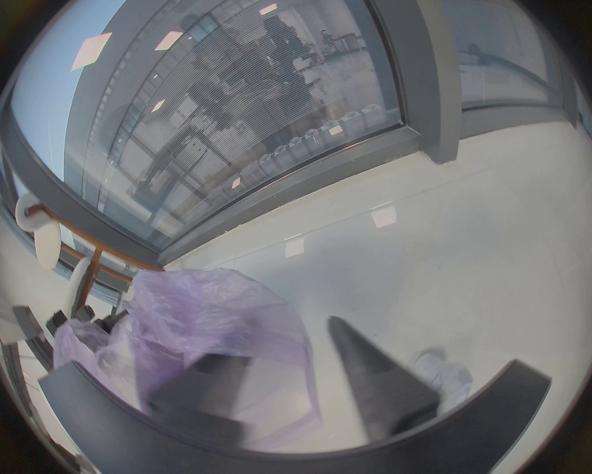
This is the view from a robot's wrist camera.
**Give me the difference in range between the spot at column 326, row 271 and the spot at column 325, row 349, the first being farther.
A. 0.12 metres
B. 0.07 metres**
B.

